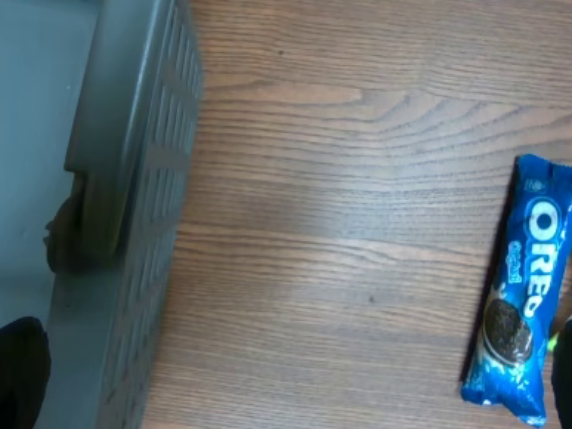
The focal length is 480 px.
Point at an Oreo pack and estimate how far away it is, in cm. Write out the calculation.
Location: (556, 188)
Endpoints: (502, 404), (562, 166)
Size in pixels = √((562 − 502)² + (404 − 166)²) = 245 px
Real size ≈ 18.8 cm
Distance = focal length × real size ÷ size in pixels = 480 × 18.8 ÷ 245 = 36.8 cm
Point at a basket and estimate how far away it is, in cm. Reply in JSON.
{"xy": [12, 64], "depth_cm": 38.2}
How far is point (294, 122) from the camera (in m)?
0.390
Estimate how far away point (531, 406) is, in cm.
35.6
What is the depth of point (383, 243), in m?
0.390
